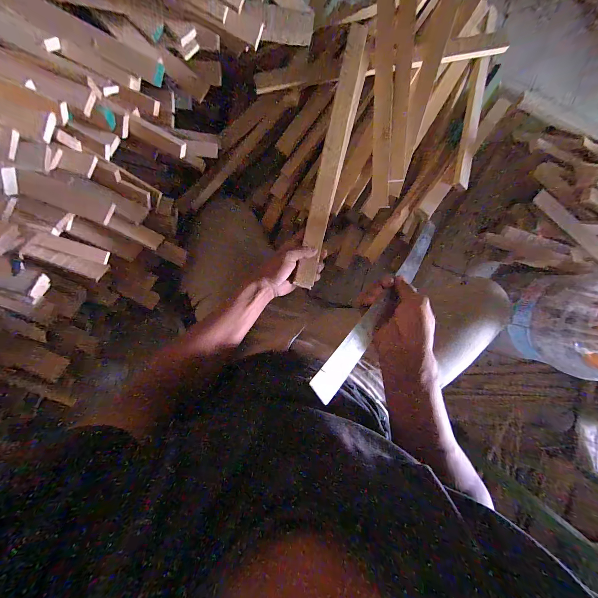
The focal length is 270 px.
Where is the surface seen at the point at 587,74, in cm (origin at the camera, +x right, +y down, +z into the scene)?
(90.7, -70.5, 83.3)

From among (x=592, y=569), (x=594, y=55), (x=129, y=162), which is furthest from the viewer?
(x=594, y=55)

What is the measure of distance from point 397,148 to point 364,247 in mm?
209

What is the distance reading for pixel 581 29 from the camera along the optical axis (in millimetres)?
806

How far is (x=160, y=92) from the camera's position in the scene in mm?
490

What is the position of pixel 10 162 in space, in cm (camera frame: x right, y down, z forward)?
(-34.8, -16.4, 31.9)

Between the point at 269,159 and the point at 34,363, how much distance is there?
22.63 inches

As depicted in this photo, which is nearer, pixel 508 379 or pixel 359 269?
pixel 359 269

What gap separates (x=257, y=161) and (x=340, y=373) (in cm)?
52.7

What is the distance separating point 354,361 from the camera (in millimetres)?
290

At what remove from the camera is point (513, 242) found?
0.69m

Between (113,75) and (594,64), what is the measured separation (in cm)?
132.7

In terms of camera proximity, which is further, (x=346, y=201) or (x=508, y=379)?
(x=508, y=379)

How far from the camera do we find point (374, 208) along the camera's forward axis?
23.16 inches

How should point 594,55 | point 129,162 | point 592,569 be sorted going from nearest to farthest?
point 129,162 < point 592,569 < point 594,55

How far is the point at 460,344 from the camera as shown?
56.3cm

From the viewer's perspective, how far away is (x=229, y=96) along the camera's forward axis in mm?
541

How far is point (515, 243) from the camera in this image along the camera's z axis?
2.246ft

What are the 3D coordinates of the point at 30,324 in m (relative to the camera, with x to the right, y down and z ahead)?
(-0.404, 0.038, 0.399)

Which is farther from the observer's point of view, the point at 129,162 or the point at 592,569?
the point at 592,569

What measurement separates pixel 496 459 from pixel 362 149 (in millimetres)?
901

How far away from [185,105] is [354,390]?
615mm

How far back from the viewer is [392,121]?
542 millimetres
